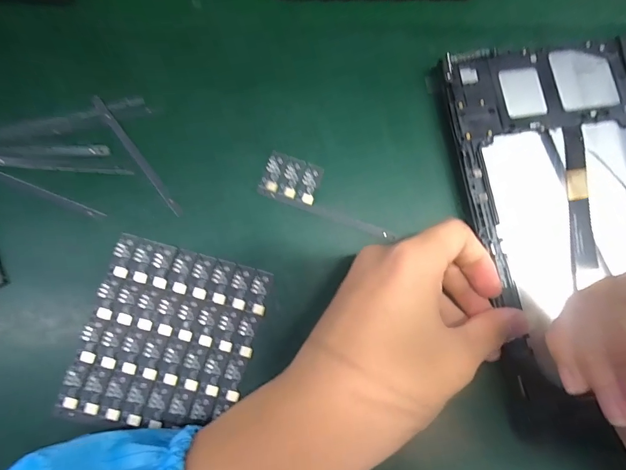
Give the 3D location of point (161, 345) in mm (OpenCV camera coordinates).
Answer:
(-87, 64, 228)

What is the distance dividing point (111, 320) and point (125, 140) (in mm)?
112

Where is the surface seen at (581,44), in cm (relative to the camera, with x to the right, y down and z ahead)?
(18.6, -13.2, 26.0)

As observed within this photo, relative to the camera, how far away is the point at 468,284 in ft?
0.729

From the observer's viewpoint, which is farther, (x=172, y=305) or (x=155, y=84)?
(x=155, y=84)

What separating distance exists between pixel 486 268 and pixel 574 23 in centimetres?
21.7

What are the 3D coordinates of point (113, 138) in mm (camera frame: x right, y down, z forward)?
(-127, -61, 252)

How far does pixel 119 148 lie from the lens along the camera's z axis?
0.251 meters

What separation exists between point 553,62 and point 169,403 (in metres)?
0.326

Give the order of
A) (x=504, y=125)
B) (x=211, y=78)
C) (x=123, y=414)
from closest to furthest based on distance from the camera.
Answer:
(x=123, y=414) < (x=504, y=125) < (x=211, y=78)

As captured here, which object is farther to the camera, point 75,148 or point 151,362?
point 75,148

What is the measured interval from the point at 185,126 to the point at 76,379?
164 millimetres

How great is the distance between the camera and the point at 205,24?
0.916 ft

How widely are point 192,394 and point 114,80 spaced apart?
0.205 m

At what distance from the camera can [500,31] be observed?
0.925ft

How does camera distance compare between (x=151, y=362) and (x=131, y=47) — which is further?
(x=131, y=47)

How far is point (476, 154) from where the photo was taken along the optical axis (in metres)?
0.240

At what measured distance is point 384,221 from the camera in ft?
0.805

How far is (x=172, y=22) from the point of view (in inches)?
10.98

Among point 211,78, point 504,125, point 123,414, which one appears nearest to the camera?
point 123,414

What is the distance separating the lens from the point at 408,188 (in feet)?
0.808

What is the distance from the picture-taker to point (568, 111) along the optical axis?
0.817 ft

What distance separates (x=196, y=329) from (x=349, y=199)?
12.3cm
